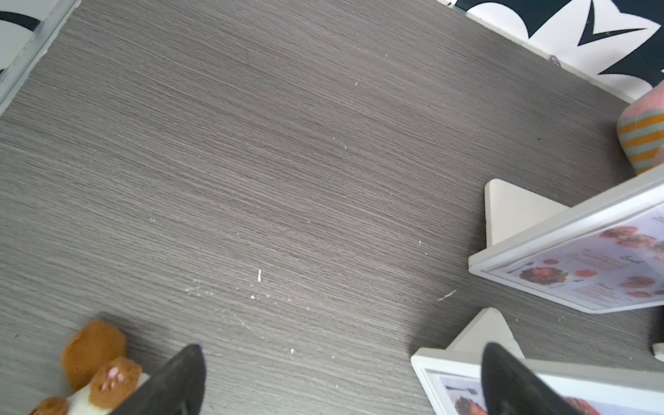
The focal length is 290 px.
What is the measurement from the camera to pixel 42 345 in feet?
0.73

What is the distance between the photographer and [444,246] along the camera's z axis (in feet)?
0.99

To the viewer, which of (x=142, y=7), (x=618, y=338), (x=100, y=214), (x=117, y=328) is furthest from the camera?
(x=618, y=338)

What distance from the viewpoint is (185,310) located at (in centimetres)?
24.4

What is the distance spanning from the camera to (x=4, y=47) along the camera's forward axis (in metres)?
0.29

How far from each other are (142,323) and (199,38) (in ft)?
0.84

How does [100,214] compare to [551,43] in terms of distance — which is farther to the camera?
[551,43]

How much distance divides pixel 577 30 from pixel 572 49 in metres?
0.03

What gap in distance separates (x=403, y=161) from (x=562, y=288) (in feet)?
0.63

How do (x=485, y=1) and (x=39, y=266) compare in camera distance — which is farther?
(x=485, y=1)

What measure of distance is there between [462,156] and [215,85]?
0.28 meters

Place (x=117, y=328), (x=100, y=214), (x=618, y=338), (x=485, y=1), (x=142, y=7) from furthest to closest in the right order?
1. (x=485, y=1)
2. (x=618, y=338)
3. (x=142, y=7)
4. (x=100, y=214)
5. (x=117, y=328)

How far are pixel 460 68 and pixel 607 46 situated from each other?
22.9 centimetres

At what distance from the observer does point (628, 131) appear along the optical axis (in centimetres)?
36.4

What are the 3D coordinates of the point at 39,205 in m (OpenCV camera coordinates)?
(-0.236, -0.002, 0.239)

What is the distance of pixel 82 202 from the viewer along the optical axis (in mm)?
245

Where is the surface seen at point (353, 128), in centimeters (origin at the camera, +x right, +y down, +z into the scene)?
(2.4, -8.0, 30.9)

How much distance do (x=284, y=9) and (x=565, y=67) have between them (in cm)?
42.3

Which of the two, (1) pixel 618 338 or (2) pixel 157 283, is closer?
(2) pixel 157 283

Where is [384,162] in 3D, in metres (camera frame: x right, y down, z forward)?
(0.056, -0.046, 0.308)

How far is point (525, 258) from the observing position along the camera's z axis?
0.24m

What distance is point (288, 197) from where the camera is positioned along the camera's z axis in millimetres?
280

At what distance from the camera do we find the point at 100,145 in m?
0.26
